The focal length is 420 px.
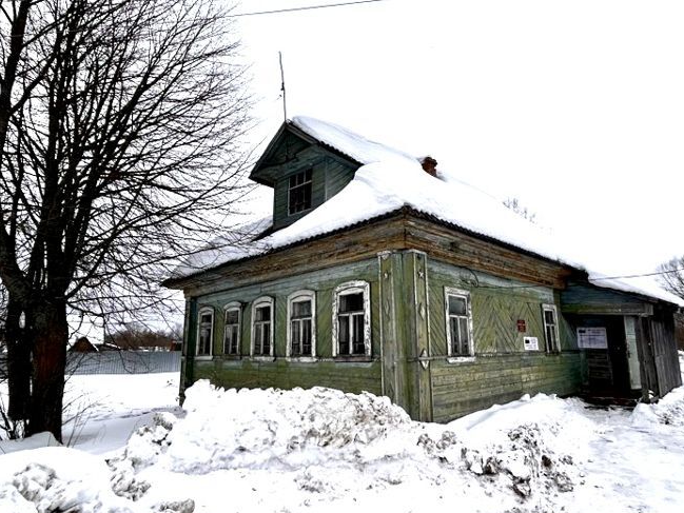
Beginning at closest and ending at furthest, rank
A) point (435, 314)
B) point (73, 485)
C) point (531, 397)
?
point (73, 485) → point (435, 314) → point (531, 397)

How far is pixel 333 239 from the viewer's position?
365 inches

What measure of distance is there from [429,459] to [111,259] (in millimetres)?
5648

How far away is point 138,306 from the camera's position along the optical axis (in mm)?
6941

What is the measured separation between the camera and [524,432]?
670 centimetres

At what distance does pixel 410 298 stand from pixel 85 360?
6129 mm

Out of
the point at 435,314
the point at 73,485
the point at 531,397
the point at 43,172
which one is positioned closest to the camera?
the point at 73,485

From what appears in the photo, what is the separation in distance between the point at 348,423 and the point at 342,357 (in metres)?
2.58

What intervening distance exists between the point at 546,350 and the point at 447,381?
16.3ft

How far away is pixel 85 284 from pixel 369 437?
16.1ft

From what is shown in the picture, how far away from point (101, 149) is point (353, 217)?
4425 millimetres

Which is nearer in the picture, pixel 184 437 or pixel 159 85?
pixel 184 437

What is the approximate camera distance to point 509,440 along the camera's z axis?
653cm

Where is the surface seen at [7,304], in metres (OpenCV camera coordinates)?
(-5.15, 0.77, 6.82)

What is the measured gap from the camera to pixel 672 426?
8907 millimetres

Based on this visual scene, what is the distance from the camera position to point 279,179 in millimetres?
13767

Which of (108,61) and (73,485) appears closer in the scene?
(73,485)

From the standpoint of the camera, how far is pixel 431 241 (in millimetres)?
8459

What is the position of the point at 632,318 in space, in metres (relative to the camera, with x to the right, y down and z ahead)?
(8.52, 1.83, 11.52)

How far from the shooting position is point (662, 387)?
39.0ft

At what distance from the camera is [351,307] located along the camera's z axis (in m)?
9.01

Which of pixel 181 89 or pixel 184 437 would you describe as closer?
pixel 184 437

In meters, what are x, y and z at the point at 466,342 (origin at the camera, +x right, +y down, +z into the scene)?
(2.80, 1.94, 9.02)
